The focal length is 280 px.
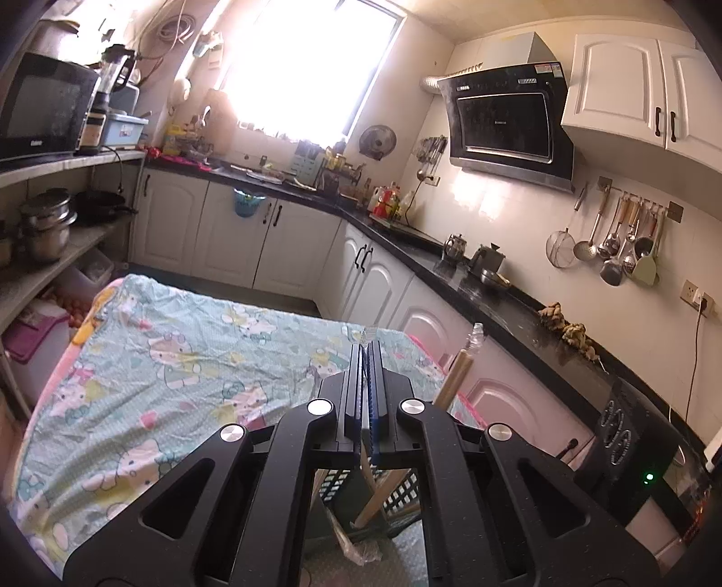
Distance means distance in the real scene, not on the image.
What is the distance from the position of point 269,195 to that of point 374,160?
102.0cm

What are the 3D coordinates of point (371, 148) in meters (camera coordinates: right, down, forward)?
(0.088, -1.107, 2.020)

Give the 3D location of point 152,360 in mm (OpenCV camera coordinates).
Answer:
(-325, 112, 336)

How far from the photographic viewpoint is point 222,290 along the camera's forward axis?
1.548m

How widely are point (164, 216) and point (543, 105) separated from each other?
197.1 centimetres

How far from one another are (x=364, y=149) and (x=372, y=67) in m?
0.789

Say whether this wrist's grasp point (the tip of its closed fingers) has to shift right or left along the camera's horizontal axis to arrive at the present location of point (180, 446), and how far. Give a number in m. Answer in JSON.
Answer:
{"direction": "left", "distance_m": 0.216}

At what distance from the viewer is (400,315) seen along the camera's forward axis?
3.330 feet

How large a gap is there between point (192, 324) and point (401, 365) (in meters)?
0.452

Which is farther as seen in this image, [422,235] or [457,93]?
[422,235]

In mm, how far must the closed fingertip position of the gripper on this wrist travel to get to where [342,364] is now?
424

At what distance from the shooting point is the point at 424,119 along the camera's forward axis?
2.050 m

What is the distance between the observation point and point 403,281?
1035 millimetres

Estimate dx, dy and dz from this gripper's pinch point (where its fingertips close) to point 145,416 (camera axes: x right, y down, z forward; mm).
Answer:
(-275, 129, 117)

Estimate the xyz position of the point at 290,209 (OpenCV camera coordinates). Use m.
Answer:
(-0.399, -0.449, 1.519)

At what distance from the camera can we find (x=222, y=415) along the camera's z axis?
1.044 feet

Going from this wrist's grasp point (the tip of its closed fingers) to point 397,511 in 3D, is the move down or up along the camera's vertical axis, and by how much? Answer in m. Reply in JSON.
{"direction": "down", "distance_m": 0.178}

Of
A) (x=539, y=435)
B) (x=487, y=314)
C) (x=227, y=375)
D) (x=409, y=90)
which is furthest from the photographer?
(x=409, y=90)

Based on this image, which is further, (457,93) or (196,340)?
(457,93)

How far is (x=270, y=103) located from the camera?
66.48 inches

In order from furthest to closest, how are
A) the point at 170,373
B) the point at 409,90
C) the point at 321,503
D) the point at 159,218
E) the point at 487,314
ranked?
the point at 409,90 → the point at 159,218 → the point at 487,314 → the point at 170,373 → the point at 321,503

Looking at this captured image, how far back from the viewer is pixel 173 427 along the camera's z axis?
0.856ft

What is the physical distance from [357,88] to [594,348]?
2.346 meters

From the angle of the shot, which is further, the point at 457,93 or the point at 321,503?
the point at 457,93

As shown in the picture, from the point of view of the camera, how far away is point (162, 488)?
0.040 m

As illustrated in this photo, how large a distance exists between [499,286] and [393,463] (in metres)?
1.070

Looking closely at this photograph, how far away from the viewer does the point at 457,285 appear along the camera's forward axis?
0.835m
